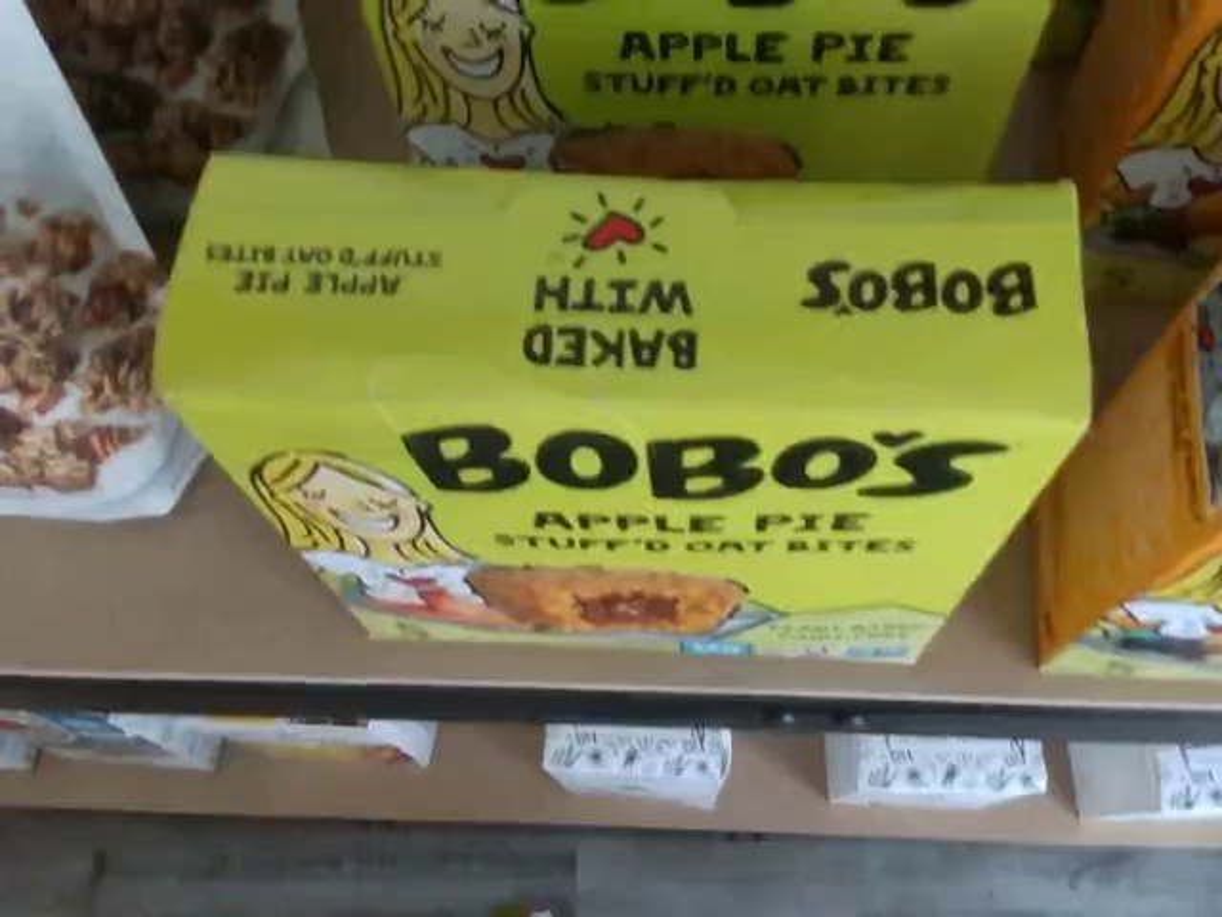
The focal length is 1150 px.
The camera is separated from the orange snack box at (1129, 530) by 0.254 m.
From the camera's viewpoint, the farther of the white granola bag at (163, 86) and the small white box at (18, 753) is the small white box.
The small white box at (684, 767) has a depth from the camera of 0.766 m.
